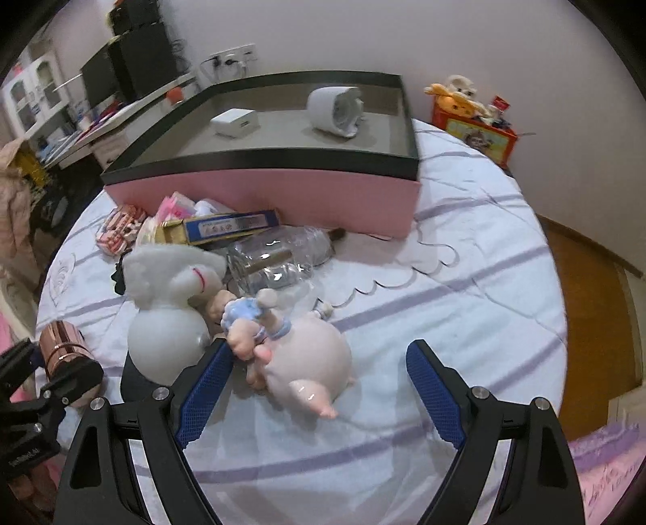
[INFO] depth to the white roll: 8.1 in
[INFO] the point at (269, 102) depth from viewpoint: 11.5 in
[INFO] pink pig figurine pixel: (307, 364)
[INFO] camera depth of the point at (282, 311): 5.4 in
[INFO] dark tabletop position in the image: dark tabletop not visible
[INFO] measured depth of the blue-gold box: 5.3 in
